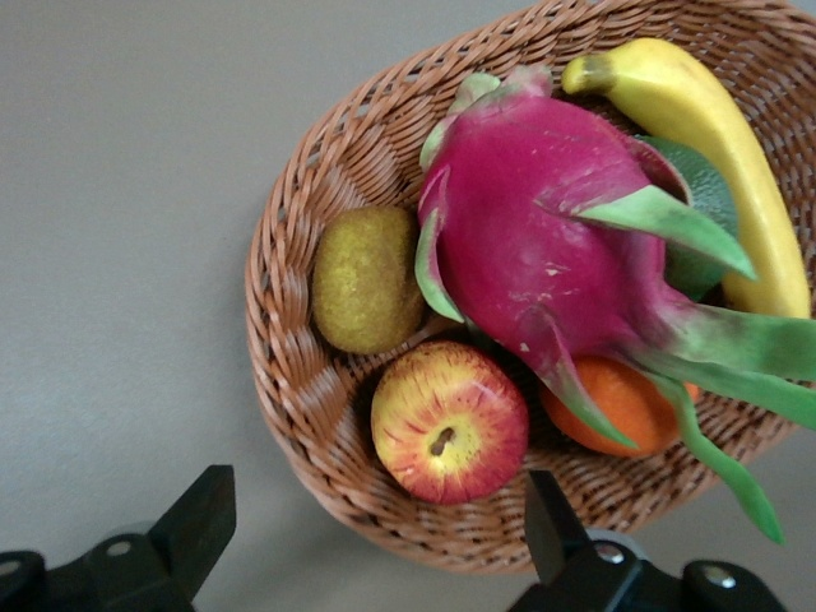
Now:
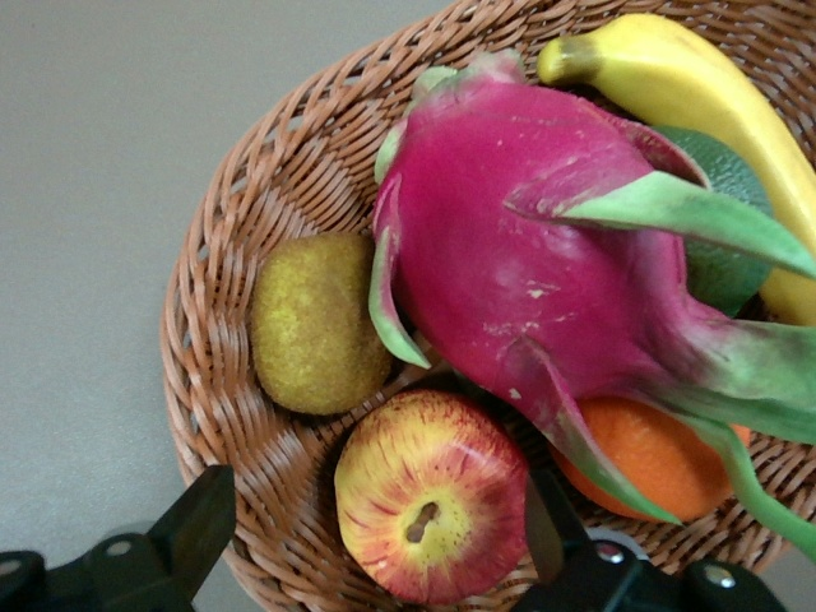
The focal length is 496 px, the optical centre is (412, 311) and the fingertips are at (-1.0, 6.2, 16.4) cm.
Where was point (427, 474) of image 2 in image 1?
[451, 404]
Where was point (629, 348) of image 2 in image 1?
[615, 319]
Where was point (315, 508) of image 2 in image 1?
[351, 427]
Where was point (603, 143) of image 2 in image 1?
[613, 159]
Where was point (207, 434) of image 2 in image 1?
[280, 360]
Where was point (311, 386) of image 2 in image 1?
[363, 331]
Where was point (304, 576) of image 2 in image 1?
[346, 476]
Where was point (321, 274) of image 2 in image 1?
[378, 241]
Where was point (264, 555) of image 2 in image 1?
[319, 456]
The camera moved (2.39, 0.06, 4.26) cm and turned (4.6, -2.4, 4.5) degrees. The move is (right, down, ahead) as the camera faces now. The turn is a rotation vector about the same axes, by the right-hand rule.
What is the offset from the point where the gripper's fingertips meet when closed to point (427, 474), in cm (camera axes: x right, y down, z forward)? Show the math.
Same point in image 1: (451, 404)
Lens distortion: small
Corrected for the turn = (451, 404) rotated by (-4.6, 2.4, -4.5) degrees = (482, 442)
Parallax in x = 482 - 427 = 55 px
Pixels from centre = 482 - 412 = 70 px
Depth = (focal length × move right - pixels from centre × move ahead) / parallax = (496 × 2.39 - 70 × 4.26) / 55 = (1185.44 - 298.2) / 55 = 887.24 / 55 = 16.1 cm
Right of the camera = (x - centre x) × depth / focal length = (427 - 412) × 16.1 / 496 = 0.5 cm
Down from the camera = (y - centre y) × depth / focal length = (474 - 311) × 16.1 / 496 = 5.3 cm
From the fingertips = (right, down, depth) - fingertips = (0.5, 5.3, 16.1) - (-1.0, 6.2, 16.4) = (1.5, -0.9, -0.3) cm
Between the fingers? yes
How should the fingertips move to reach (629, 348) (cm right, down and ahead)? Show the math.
Same point in image 1: (615, 319)
Lens distortion: small, but the shift is too small to rely on once the turn is undone
Depth ≈ 14.7 cm
Right of the camera = (x - centre x) × depth / focal length = (629 - 412) × 14.7 / 496 = 6.4 cm
Down from the camera = (y - centre y) × depth / focal length = (348 - 311) × 14.7 / 496 = 1.1 cm
From the fingertips = (right, down, depth) - fingertips = (6.4, 1.1, 14.7) - (-1.0, 6.2, 16.4) = (7.4, -5.1, -1.7) cm
Between the fingers? no
